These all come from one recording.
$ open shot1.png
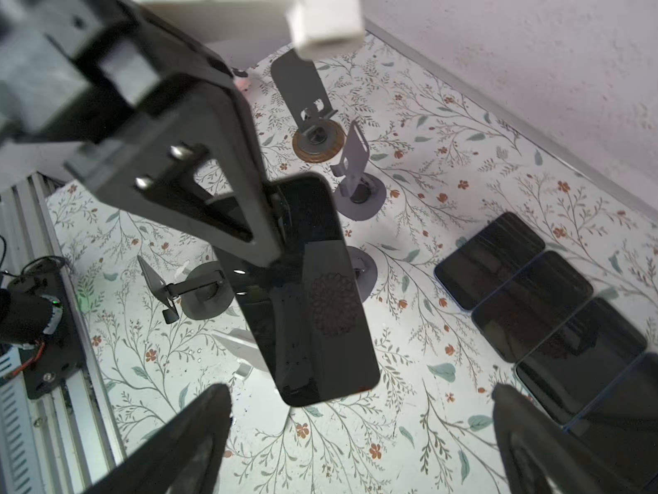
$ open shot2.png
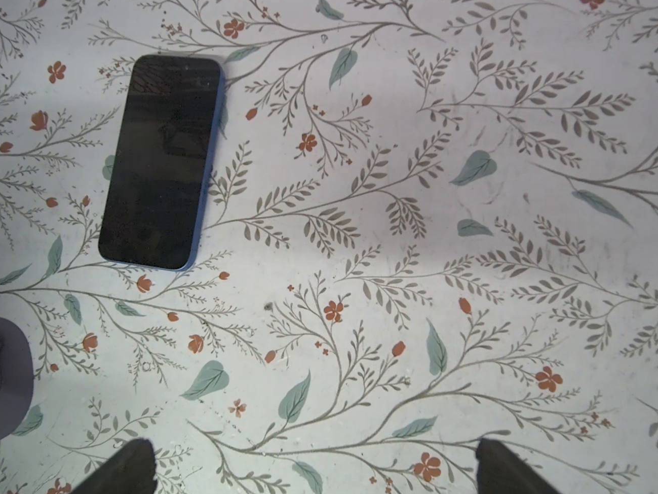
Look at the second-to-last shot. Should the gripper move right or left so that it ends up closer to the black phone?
right
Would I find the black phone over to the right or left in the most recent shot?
left
